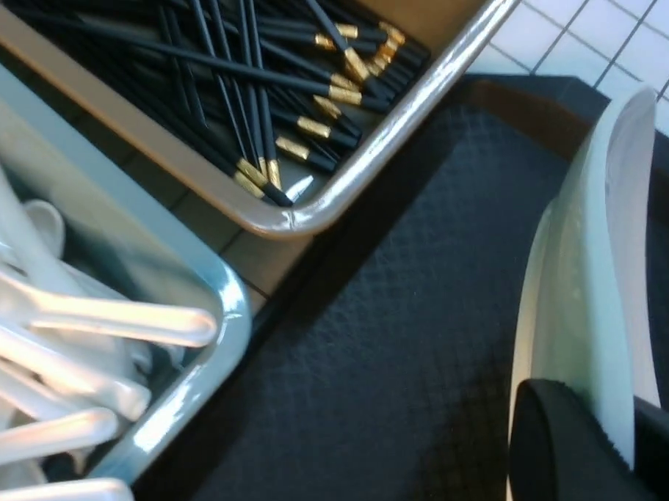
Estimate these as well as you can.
Next, the distance between pixel x=315, y=30 and pixel x=471, y=110. Measure in cm. No need to be exact. Leave out the unit.
11

If I'm looking through this camera, how far away is pixel x=163, y=148? Measure in cm. No need to be exact. Leave out the unit.
29

Find the distance between pixel x=305, y=241 and the camera. Measure in cm. No need to be exact. Leave out the unit.
39

What distance is pixel x=471, y=110 from the camera at? Measure in cm. No need to be exact. Leave out the unit.
42

What's the camera depth reading for pixel x=39, y=174? Measure in cm. No need to be exact. Leave out the unit.
31

How far away does pixel x=315, y=30 sit from the point where this was shot? Measure in cm. No need to be exact. Leave out the unit.
42

Distance between pixel x=163, y=148 and pixel x=307, y=132 please
Measure in cm. No need to be exact. Leave out the unit.
12

